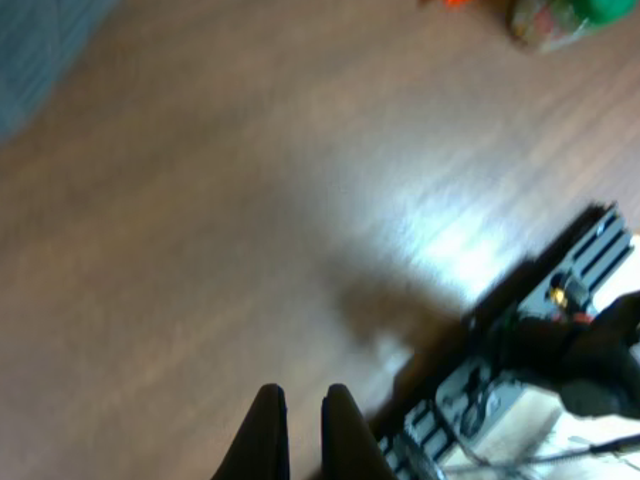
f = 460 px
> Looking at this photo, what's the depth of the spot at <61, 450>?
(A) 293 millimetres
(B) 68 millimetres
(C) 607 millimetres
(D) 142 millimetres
A
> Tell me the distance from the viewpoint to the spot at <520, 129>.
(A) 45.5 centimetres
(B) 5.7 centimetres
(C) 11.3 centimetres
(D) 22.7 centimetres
A
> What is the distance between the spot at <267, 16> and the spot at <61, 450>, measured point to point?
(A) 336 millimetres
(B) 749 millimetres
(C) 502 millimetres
A
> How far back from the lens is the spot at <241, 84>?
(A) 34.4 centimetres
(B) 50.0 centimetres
A
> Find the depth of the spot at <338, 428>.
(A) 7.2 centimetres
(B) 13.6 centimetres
A
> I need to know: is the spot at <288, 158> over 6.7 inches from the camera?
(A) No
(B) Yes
B
